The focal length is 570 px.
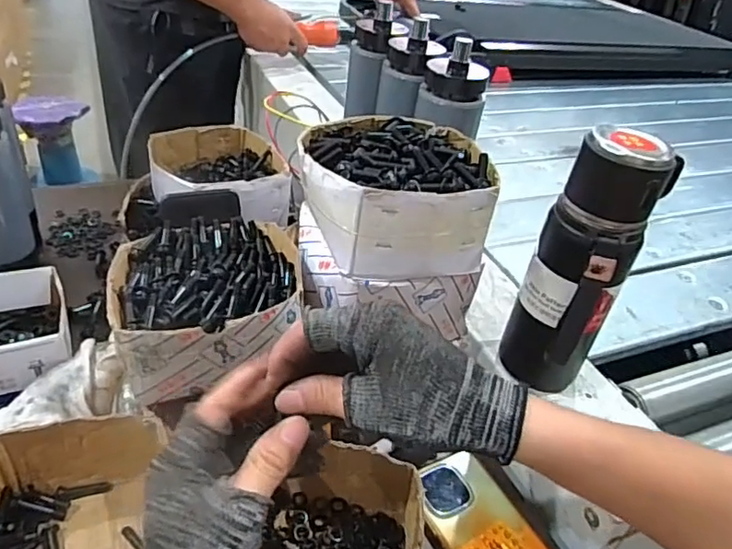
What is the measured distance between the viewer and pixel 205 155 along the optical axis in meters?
0.745

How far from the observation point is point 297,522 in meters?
0.467

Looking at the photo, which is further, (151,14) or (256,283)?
(151,14)

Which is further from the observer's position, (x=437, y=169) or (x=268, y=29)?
(x=268, y=29)

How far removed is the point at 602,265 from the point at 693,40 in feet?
5.078

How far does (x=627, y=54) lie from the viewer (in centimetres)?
164.2

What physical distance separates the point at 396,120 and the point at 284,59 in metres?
0.825

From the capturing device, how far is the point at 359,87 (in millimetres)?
753

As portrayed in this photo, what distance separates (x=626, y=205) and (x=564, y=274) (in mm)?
73

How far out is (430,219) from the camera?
0.444 m

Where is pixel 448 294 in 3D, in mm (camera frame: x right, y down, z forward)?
(71, 17, 494)

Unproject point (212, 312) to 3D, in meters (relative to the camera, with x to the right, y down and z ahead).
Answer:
(-0.120, 0.030, 0.448)

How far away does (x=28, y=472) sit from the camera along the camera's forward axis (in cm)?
45.4

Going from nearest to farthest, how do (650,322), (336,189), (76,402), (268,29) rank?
(336,189) → (76,402) → (650,322) → (268,29)

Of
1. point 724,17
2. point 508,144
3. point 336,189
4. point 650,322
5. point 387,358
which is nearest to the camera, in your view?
point 387,358

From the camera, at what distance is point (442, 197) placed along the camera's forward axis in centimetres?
43.3

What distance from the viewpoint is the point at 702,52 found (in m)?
1.588

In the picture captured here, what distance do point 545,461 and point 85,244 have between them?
0.654 m

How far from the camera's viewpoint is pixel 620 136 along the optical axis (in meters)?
0.430

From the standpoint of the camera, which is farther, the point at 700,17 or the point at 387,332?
the point at 700,17

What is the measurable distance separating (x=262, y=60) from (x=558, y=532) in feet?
3.537

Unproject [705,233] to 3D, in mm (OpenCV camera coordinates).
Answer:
(500, -60, 842)
